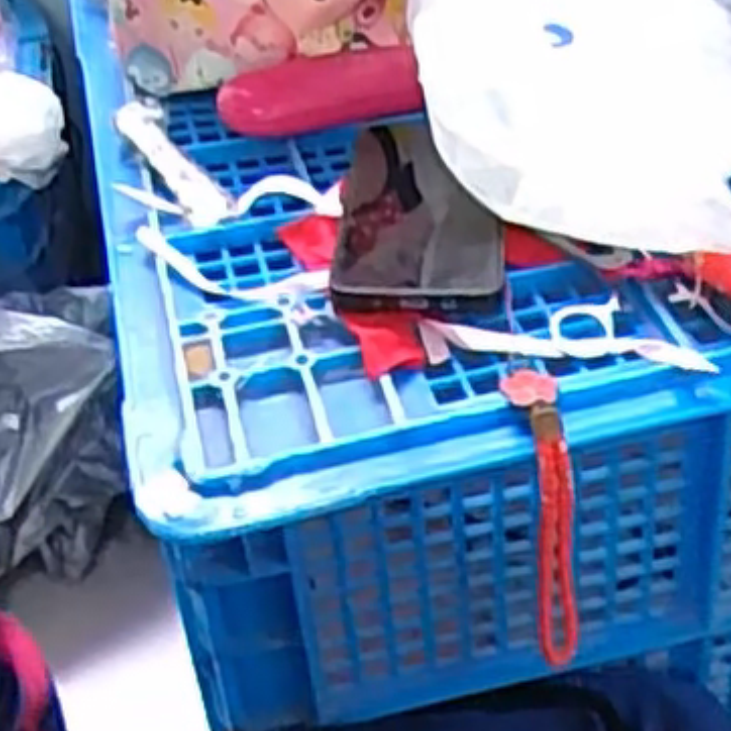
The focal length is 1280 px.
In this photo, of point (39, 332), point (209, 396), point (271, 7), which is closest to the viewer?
point (209, 396)

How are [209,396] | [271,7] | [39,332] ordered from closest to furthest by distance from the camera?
1. [209,396]
2. [271,7]
3. [39,332]

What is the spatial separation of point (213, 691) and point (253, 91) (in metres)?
0.315

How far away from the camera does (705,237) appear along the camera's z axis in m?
0.552

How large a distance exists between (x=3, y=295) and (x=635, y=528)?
65.9 cm

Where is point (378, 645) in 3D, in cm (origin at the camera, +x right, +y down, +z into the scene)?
(0.6, 12.5, 58.9)

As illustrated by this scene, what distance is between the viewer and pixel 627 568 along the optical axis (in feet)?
1.961

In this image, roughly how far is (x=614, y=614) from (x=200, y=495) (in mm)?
216

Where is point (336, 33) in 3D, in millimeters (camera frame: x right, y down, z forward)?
(-18, -199, 753)

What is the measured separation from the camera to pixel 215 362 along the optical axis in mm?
565

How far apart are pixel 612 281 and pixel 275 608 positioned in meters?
0.209

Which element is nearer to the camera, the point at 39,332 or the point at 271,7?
the point at 271,7

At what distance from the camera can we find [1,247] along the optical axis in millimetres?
1067

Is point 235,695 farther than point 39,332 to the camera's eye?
No

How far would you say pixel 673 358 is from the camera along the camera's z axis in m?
0.550

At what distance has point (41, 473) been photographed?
104.8cm

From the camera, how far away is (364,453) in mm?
523

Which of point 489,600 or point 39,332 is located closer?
point 489,600

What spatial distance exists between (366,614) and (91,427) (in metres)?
0.545

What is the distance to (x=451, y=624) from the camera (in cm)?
59.3

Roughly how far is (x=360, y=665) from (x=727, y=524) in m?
0.179

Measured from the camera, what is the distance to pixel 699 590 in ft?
2.021

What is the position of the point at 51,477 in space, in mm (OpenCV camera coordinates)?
(-258, 91, 1056)
